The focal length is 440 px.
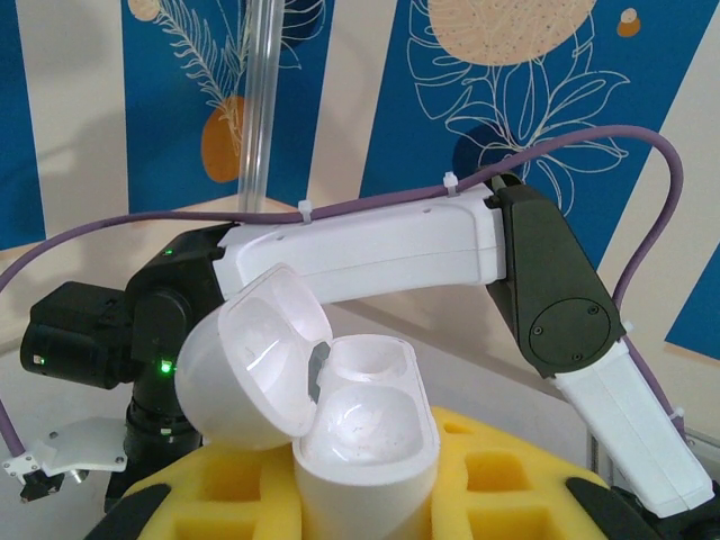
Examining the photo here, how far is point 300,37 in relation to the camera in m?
0.776

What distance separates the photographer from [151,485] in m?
0.063

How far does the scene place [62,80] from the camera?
0.533m

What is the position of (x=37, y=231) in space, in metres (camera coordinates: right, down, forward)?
(-0.418, -0.049, 0.567)

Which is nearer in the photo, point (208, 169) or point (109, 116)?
point (109, 116)

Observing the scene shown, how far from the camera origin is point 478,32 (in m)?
0.652

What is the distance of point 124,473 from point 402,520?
0.352 meters

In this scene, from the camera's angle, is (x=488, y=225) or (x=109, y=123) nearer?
(x=488, y=225)

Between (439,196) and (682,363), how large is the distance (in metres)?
0.601

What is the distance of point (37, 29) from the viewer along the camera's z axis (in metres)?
0.493

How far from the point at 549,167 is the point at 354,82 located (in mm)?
352

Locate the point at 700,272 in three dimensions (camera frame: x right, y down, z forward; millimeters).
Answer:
(476, 5, 614)

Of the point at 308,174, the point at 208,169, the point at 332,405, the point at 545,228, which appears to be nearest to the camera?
the point at 332,405

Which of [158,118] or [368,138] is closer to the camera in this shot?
[158,118]

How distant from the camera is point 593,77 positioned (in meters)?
0.605

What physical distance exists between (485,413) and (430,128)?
45.1 centimetres

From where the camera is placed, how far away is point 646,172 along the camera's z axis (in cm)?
60.8

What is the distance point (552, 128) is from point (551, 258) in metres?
0.476

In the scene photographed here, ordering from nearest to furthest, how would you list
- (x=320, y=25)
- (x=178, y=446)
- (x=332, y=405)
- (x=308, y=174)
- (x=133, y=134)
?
(x=332, y=405), (x=178, y=446), (x=133, y=134), (x=320, y=25), (x=308, y=174)

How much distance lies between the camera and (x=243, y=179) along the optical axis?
2.922ft

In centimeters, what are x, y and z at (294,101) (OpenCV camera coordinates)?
(-12.4, -31.2, 82.1)

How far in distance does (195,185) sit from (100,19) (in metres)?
0.291

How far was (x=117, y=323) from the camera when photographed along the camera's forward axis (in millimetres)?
300
